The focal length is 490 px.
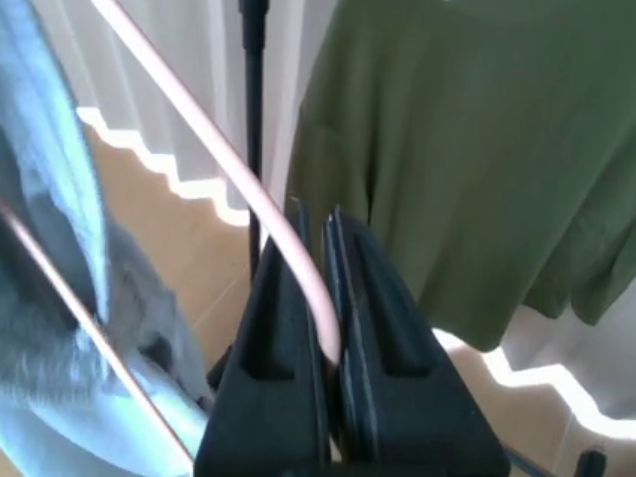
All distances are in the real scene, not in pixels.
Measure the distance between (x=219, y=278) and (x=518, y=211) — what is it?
2.489 ft

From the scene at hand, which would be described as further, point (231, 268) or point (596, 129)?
point (231, 268)

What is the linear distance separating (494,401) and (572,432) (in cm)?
15.9

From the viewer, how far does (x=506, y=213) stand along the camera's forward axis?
49.4cm

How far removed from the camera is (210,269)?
1.121m

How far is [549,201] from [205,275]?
807 millimetres

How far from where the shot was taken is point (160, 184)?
3.890 ft

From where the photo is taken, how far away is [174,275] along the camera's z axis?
3.620 ft

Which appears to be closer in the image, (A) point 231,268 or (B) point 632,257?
(B) point 632,257

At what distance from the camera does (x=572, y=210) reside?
1.553 ft

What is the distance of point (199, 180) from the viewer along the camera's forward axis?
3.890 ft

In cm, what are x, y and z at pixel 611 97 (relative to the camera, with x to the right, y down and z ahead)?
(22.2, -10.7, 38.7)

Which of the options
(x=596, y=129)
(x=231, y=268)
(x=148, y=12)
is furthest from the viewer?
(x=231, y=268)

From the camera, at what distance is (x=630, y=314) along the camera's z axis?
0.835m

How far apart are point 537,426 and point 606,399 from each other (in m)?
0.155

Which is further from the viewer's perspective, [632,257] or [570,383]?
[570,383]

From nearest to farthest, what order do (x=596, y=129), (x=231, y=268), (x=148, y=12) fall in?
(x=596, y=129), (x=148, y=12), (x=231, y=268)

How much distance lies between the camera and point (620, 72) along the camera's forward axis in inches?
14.60

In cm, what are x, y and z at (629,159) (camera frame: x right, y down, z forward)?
(27.1, -6.9, 44.5)

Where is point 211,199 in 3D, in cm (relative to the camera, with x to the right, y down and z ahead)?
(-26.4, -9.6, 119.5)

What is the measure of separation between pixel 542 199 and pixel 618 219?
0.329 feet

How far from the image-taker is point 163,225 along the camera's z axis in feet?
3.795

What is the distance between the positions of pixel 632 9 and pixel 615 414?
3.153ft
